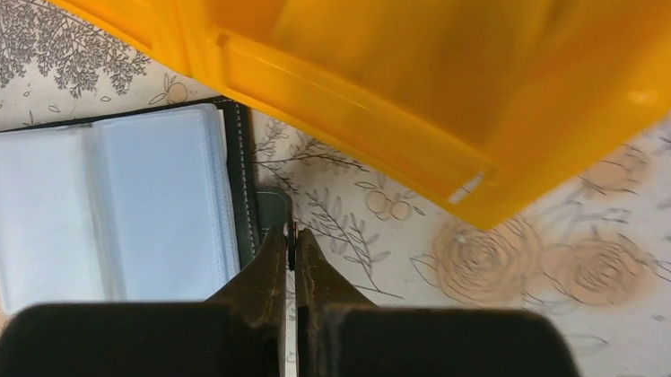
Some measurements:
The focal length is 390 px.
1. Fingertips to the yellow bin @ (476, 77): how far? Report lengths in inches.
3.8 inches
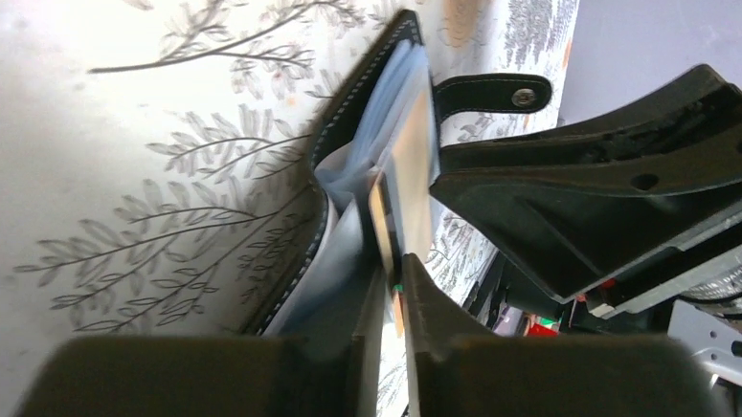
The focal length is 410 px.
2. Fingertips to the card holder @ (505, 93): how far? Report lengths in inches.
3.3 inches
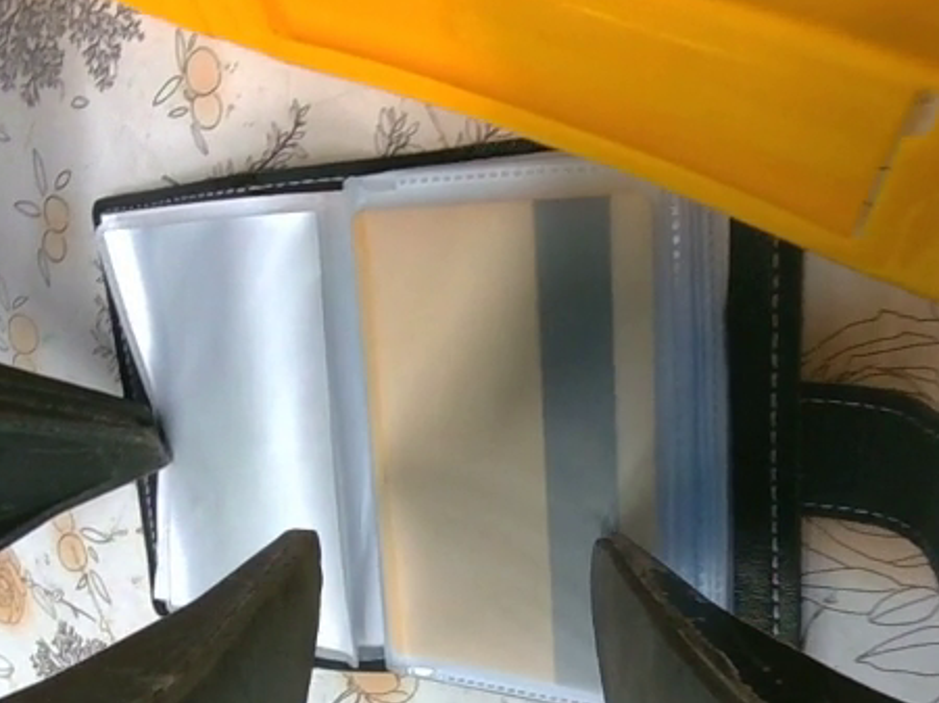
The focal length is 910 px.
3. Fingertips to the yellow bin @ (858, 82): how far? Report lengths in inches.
3.6 inches
